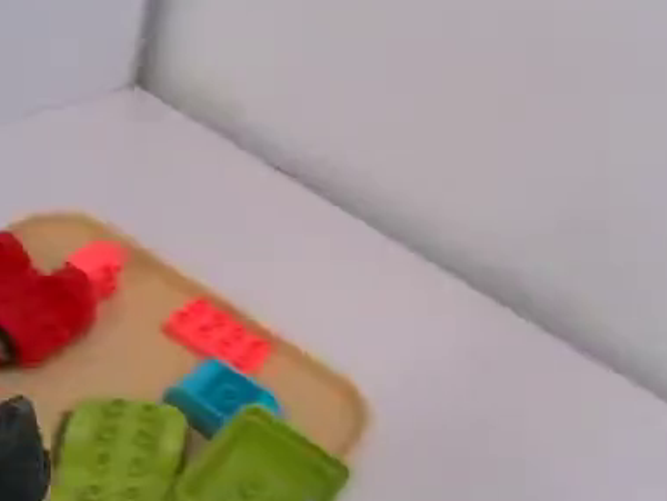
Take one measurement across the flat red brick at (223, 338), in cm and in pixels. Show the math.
Physical size ≈ 6.7 cm
Edge pixels: (174, 311), (266, 362)
Size in the image = sqrt((266 - 174)^2 + (362 - 311)^2) = 105 px
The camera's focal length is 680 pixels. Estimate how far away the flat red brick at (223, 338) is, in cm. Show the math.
Distance = focal length * physical size / size in the image = 680 * 6.7 / 105 = 43.4 cm
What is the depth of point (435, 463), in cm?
41.5
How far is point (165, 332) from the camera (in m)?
0.427
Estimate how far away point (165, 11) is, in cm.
67.5
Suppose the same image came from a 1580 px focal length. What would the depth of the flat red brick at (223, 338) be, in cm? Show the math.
Distance = focal length * physical size / size in the image = 1580 * 6.7 / 105 = 100.8 cm
